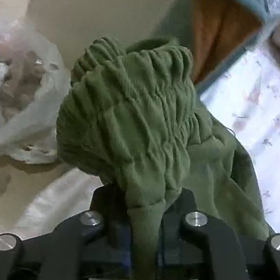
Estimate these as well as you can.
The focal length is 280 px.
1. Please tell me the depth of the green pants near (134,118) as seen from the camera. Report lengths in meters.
0.092 m.
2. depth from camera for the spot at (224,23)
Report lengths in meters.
0.200 m.
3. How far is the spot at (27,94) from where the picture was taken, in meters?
0.607 m.
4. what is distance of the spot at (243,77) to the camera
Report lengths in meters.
0.443 m.
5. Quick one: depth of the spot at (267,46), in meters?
0.590 m.
